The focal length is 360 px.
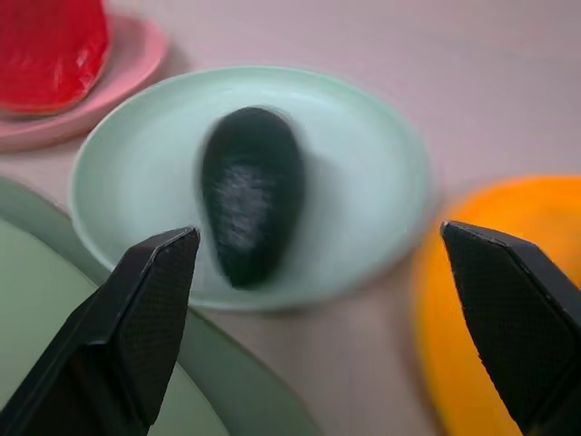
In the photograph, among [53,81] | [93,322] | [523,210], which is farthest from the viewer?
[53,81]

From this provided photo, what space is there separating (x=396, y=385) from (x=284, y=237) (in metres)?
0.074

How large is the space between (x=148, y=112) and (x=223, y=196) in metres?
0.116

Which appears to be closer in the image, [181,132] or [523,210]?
[523,210]

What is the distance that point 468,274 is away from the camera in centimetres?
8.9

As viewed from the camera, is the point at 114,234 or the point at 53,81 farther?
the point at 53,81

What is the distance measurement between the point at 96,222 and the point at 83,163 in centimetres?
3.9

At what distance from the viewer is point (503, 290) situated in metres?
0.075

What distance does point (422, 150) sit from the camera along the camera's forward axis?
20.6 centimetres

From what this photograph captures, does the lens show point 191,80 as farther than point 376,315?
Yes

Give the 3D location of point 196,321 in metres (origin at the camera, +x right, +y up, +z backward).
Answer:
(-0.040, -0.046, -0.159)

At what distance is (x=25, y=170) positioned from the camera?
8.81 inches

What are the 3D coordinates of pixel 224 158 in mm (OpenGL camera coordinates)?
(-28, 27, -164)

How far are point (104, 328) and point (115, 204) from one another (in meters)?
0.150

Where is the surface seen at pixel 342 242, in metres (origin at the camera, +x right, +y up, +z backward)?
(0.029, -0.013, -0.180)

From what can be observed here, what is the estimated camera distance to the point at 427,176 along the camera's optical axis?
195 millimetres

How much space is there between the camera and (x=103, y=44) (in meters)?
0.275

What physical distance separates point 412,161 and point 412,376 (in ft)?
0.389

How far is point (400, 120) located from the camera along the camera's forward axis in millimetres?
224

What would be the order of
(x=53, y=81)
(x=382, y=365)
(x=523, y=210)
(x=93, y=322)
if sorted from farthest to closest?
1. (x=53, y=81)
2. (x=523, y=210)
3. (x=382, y=365)
4. (x=93, y=322)

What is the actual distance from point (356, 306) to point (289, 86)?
0.173 meters

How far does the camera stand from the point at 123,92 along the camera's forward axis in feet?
0.794

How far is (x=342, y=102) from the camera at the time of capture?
0.251 m
